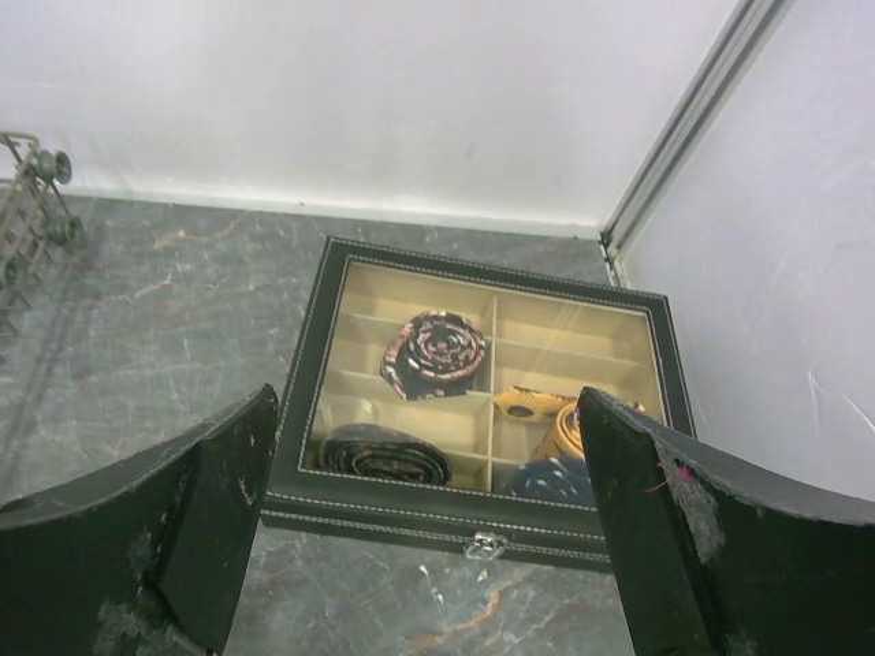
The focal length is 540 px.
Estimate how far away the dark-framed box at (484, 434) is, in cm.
47.4
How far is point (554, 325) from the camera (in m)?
0.51
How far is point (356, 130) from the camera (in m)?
0.56
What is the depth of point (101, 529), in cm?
7.1
